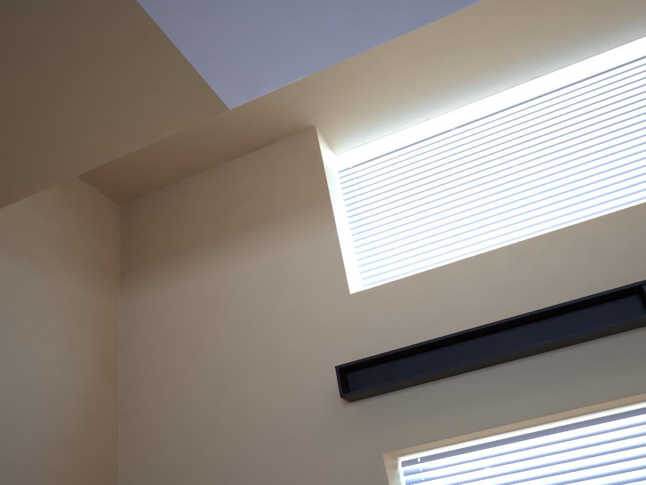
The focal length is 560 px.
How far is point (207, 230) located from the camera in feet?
16.1

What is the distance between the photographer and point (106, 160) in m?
3.15

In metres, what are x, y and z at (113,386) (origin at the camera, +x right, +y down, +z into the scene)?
(-1.71, 1.05, 4.55)

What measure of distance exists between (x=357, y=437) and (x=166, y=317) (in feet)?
6.44

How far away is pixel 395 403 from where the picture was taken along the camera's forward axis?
372 cm

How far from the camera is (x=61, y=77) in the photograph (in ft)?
8.52

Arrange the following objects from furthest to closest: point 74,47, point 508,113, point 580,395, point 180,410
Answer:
point 508,113 → point 180,410 → point 580,395 → point 74,47

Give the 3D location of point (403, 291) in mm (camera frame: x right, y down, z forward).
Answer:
(576, 245, 4006)

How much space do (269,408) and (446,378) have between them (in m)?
1.29

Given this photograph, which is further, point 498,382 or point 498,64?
point 498,64

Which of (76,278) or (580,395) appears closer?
(580,395)

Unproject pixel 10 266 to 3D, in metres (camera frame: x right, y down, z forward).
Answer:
(-2.21, 0.07, 3.95)

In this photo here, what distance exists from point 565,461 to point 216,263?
2.98 metres

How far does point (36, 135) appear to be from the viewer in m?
2.89

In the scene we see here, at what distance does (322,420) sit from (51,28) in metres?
2.82

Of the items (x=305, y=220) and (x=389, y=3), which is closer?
(x=389, y=3)

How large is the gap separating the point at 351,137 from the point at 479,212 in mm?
1413

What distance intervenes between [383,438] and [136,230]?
302cm

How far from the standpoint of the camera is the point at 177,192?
522 cm

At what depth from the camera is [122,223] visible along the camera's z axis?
210 inches

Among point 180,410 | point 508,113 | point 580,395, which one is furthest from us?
point 508,113

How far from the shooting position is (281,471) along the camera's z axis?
12.6 feet

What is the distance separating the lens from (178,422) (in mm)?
4287
